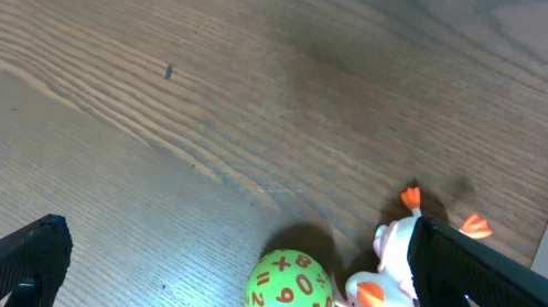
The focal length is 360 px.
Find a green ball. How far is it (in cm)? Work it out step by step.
Pixel: (288, 283)
Endpoints: (249, 278), (329, 278)
Apparent span = 329 - 249 = 80 px
Physical span ~ 5.9 cm
Distance = focal length * physical span / apparent span = 360 * 5.9 / 80 = 26.6 cm
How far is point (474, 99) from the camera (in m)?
0.315
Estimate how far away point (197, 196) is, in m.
0.328
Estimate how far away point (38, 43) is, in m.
0.383
